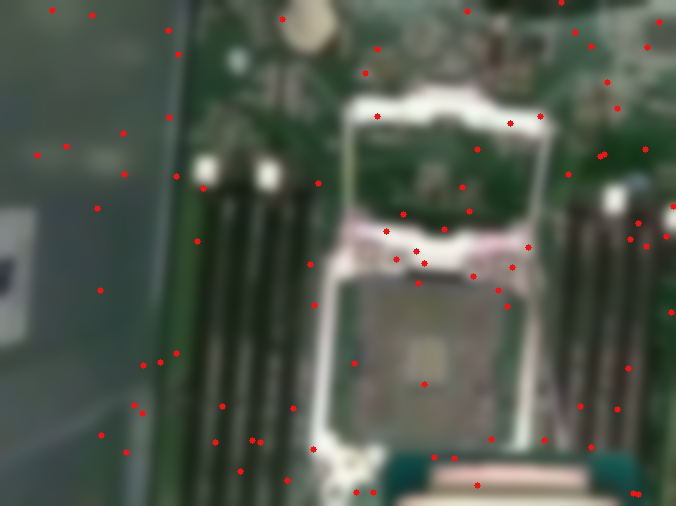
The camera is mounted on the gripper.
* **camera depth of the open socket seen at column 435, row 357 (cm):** 30
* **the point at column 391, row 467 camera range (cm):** 16
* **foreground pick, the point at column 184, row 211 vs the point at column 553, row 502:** point at column 553, row 502
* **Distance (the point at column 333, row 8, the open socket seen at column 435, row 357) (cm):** 13
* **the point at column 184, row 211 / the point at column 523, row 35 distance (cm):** 13
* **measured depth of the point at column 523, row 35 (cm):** 30
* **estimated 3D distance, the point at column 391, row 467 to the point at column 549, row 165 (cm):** 17
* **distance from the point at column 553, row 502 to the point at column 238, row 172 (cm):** 18
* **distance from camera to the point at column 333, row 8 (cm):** 30
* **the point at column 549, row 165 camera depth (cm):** 30
